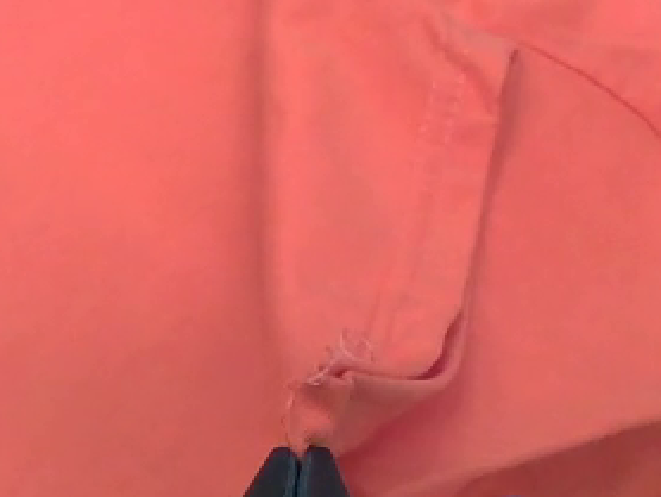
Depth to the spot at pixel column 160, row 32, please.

The spot at pixel column 160, row 32 appears at a camera distance of 27.6 cm.

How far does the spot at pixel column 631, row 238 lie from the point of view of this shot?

The camera is separated from the spot at pixel column 631, row 238 by 24.2 cm.

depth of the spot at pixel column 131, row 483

Looking through the camera, the spot at pixel column 131, row 483 is about 24.1 cm away.

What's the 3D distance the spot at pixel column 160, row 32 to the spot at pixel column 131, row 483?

The distance of the spot at pixel column 160, row 32 from the spot at pixel column 131, row 483 is about 12.8 cm.

